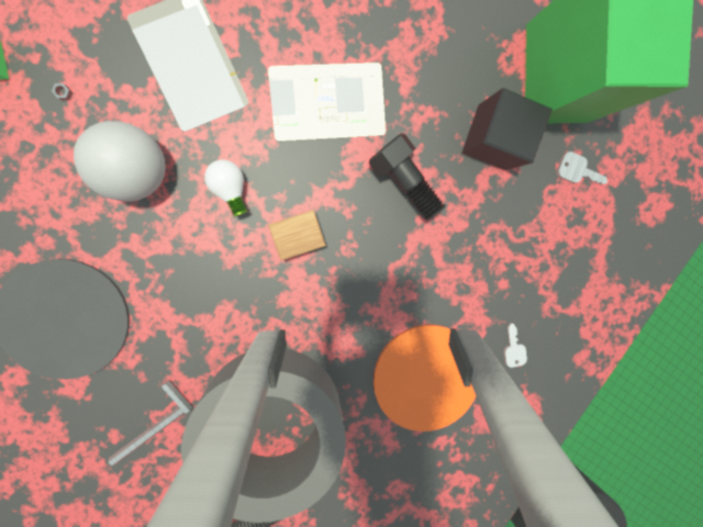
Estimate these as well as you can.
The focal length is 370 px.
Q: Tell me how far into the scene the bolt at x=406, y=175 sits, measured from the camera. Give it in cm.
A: 27.2 centimetres
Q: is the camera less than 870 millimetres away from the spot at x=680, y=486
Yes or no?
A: no
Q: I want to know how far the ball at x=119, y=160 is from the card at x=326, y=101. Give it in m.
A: 0.149 metres
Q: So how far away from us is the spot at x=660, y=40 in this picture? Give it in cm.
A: 22.0 centimetres
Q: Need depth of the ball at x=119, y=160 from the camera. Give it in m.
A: 0.224 metres
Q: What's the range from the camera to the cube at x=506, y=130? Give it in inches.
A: 10.3 inches
